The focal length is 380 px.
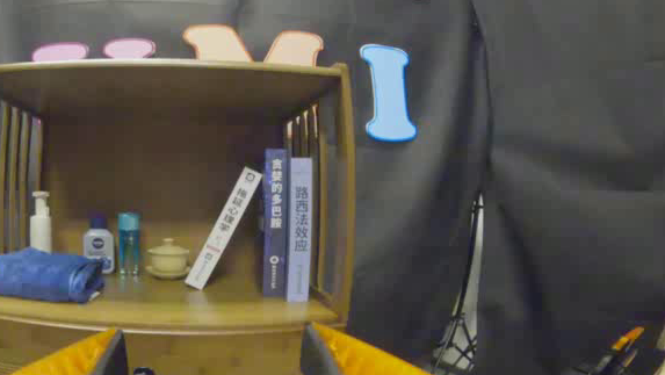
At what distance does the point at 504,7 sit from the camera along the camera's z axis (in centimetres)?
117.3

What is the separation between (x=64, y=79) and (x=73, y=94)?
78 mm

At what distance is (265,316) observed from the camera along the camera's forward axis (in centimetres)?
48.3

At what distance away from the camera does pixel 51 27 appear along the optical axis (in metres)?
0.684

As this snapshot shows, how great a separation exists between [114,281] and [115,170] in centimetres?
27.9

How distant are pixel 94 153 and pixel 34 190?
16.2 centimetres

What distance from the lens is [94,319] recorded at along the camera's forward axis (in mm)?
384

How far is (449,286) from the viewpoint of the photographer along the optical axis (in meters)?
1.184

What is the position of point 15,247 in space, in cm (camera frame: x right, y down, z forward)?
(-55.0, 13.0, 49.4)

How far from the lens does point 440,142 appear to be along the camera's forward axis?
1080 millimetres

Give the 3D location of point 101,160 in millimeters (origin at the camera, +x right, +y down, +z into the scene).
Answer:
(-477, -66, 688)

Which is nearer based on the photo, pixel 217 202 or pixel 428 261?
pixel 217 202

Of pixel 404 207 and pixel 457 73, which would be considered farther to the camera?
pixel 457 73

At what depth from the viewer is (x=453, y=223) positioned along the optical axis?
3.744 ft

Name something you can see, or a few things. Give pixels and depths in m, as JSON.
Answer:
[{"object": "cabinet", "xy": [154, 276], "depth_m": 0.650}, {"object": "leaning white book", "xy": [224, 226], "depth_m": 0.619}]

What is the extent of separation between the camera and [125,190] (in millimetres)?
707

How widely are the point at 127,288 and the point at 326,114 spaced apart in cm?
47.5

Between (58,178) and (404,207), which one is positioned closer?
(58,178)
